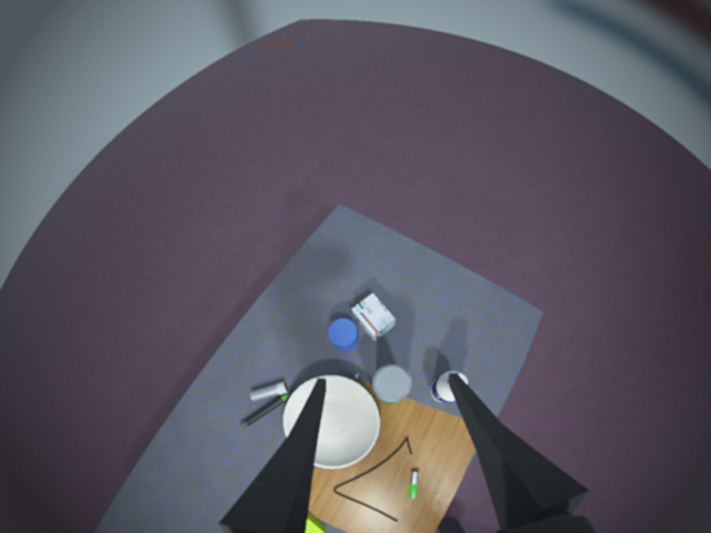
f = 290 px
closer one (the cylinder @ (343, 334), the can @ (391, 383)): can
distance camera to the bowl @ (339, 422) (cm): 46
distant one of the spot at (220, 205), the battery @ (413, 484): spot at (220, 205)
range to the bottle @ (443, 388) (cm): 40
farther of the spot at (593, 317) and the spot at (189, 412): spot at (593, 317)
